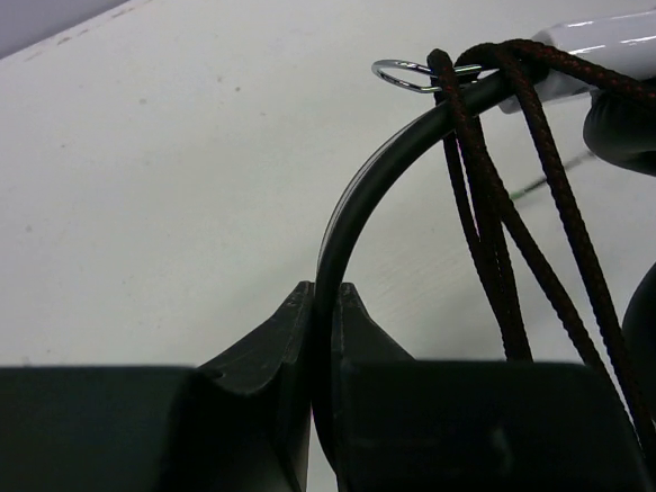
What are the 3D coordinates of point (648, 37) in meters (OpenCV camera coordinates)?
(0.088, -0.057, 0.116)

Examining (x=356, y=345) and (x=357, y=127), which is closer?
(x=356, y=345)

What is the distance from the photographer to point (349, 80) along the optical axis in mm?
491

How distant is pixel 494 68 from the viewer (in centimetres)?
12.4

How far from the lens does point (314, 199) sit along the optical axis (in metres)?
0.441

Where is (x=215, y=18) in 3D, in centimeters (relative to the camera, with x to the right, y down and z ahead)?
(-13.8, -27.9, 53.8)

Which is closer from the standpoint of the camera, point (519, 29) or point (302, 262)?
point (302, 262)

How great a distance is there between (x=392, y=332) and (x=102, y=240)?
0.973ft

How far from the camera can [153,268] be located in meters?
0.426

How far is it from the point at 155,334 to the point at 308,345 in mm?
327

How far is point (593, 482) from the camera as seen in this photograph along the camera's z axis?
0.029m

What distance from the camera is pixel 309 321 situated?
0.401 feet

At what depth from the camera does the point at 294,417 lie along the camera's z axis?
0.086 metres

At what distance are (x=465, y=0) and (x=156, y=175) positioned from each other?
1.368 ft

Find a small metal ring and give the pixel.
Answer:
[397,74]

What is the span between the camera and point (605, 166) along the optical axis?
1.412ft

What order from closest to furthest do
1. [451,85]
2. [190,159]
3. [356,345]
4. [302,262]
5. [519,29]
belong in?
[356,345]
[451,85]
[302,262]
[190,159]
[519,29]

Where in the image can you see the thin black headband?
[346,216]

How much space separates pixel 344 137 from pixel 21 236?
0.343m
